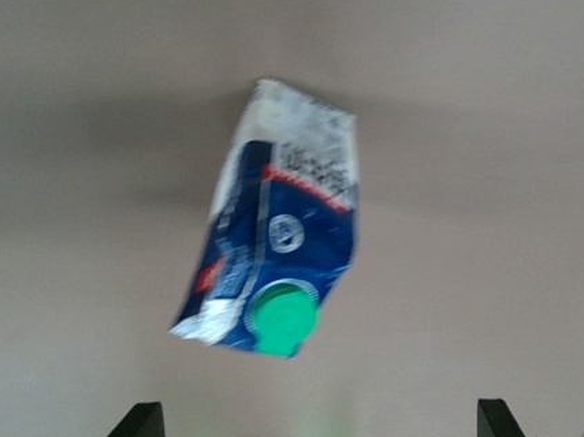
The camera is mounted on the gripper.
(1) Would the gripper have to move left or right to meet the green cap at (285, 313)?
A: right
B: left
Solution: B: left
(2) please estimate depth for the green cap at (285, 313)
A: 103.4 centimeters
B: 40.1 centimeters
C: 24.9 centimeters
D: 64.4 centimeters
Solution: C: 24.9 centimeters
